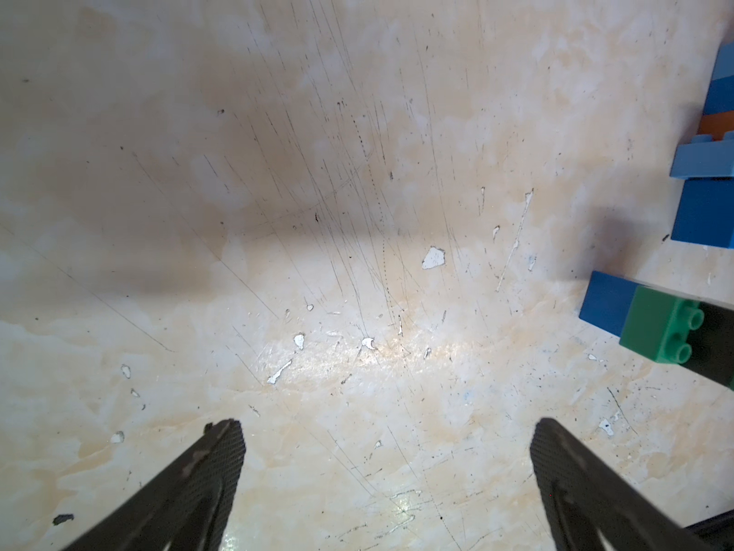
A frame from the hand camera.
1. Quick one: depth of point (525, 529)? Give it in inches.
approximately 9.3 inches
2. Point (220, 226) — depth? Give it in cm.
approximately 13.6 centimetres
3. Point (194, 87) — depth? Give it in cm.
approximately 12.1 centimetres
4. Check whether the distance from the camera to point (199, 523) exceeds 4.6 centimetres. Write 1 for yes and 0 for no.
1
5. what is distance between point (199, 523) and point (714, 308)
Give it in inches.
approximately 8.6 inches
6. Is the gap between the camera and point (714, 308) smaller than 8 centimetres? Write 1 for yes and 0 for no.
0
